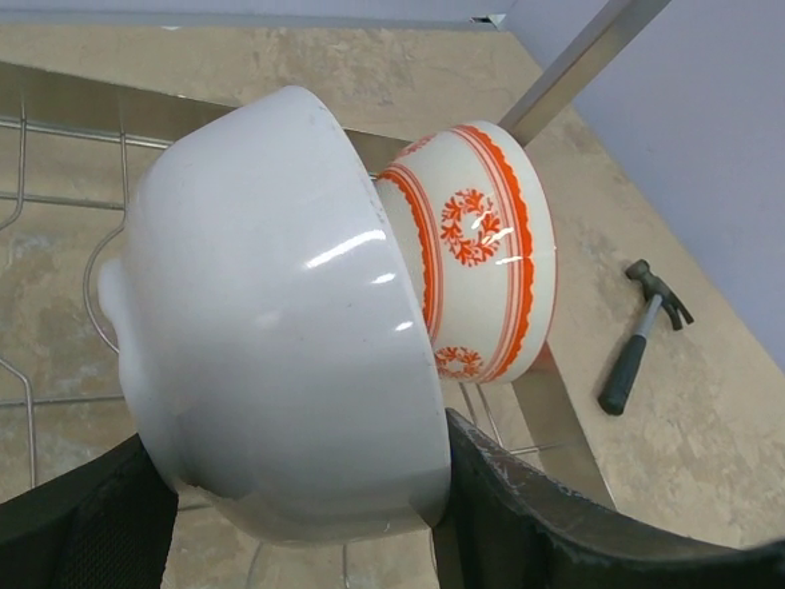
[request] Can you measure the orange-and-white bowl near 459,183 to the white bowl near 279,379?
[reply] roughly 137 mm
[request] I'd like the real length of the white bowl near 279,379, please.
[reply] roughly 83 mm
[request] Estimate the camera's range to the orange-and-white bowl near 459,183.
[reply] roughly 205 mm
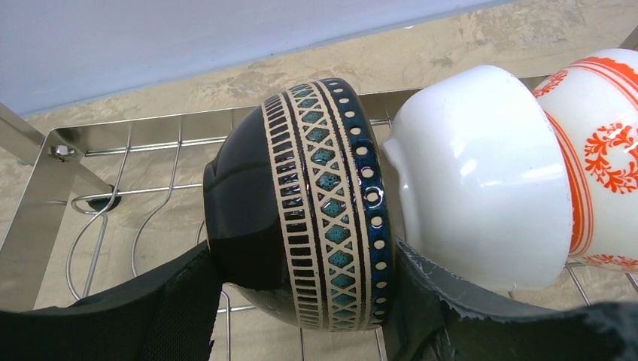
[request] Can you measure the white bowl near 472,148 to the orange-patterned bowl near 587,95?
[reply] roughly 62 mm
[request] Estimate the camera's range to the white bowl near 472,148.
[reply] roughly 120 mm
